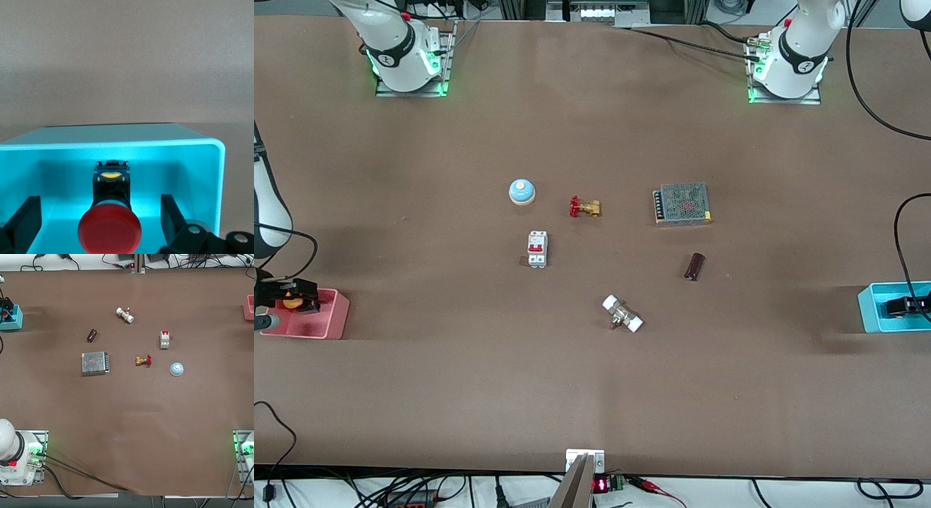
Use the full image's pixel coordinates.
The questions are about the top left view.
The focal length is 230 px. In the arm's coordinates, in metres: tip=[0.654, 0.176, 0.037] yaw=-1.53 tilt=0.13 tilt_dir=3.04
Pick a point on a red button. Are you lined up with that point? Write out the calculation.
Red button: at (109, 231)
Where the gripper would land: (101, 202)
Error right in the image: about 0.007 m
Error up in the image: about 0.004 m
Image right, in the arm's axes = (cos(yaw), sin(yaw)) = (cos(-1.53), sin(-1.53)) = (0.041, -0.999)
Image up, in the arm's axes = (-sin(yaw), cos(yaw)) = (0.999, 0.041)
Move = error right * image right + error up * image up = 0.007 * (0.041, -0.999) + 0.004 * (0.999, 0.041) = (0.004, -0.007) m
Target = tip + move = (0.654, 0.176) + (0.004, -0.007) = (0.658, 0.169) m
Distance to move = sqrt(0.004^2 + (-0.007)^2) = 0.008 m
Lined up (within 0.02 m)? 0.008 < 0.02, so yes
